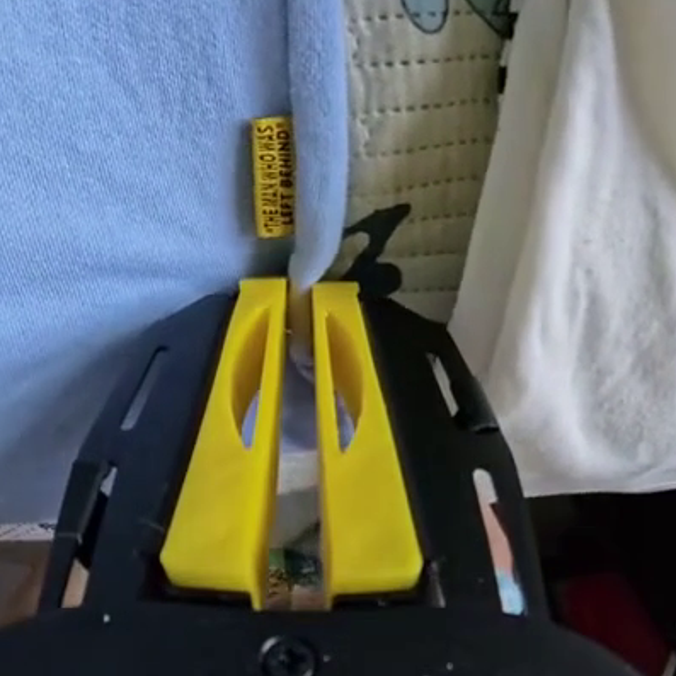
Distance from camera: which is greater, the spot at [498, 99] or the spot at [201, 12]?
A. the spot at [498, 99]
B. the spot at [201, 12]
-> A
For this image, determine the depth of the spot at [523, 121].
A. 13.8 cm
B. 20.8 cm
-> A
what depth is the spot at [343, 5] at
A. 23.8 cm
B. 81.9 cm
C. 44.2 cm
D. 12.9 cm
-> D
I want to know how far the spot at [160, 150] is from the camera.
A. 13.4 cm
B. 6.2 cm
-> A
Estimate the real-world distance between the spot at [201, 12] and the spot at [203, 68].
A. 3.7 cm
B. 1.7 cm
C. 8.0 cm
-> B
